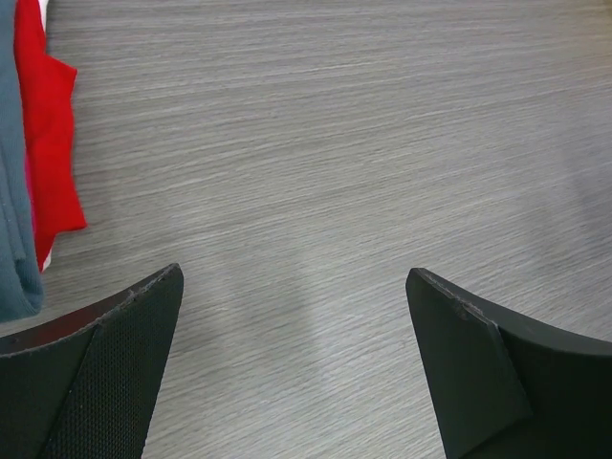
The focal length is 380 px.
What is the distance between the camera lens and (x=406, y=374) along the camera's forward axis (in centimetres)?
25.8

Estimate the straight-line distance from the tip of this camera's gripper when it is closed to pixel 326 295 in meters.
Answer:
0.106

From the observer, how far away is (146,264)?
22.0 cm

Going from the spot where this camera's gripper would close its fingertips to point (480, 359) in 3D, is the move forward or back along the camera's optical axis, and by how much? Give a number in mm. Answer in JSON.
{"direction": "back", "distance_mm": 56}

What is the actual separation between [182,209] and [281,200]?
65 mm

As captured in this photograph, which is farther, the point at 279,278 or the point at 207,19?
the point at 207,19

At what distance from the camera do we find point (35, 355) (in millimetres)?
68

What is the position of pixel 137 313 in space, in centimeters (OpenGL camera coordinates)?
(-4.9, -2.4, -10.8)

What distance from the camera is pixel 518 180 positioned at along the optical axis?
328mm

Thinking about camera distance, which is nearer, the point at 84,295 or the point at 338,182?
the point at 84,295

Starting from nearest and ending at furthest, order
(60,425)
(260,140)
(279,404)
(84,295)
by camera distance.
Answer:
1. (60,425)
2. (84,295)
3. (279,404)
4. (260,140)

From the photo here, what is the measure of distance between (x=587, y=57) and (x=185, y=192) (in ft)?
1.448

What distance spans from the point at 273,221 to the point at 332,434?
0.140 m

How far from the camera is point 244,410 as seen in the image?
0.724 ft

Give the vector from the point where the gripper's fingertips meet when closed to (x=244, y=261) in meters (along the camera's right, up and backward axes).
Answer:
(-0.036, -0.001, -0.090)

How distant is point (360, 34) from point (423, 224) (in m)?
0.164

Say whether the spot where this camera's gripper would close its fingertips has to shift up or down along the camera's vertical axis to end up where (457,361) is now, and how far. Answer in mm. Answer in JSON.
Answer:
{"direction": "down", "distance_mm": 19}

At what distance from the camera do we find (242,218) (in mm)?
244

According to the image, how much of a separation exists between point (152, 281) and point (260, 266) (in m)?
0.117

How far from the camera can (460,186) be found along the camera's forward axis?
30.6 cm

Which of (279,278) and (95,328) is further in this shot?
(279,278)

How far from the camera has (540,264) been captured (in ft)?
1.040

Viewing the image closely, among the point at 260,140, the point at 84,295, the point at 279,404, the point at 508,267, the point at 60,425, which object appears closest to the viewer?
the point at 60,425

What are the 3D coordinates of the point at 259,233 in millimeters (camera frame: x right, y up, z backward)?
(-31, -1, -246)

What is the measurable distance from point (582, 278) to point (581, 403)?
1.101 ft

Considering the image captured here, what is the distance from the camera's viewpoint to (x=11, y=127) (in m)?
0.156

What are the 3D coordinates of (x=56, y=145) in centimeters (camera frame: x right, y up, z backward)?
(-12.9, 4.4, -19.2)
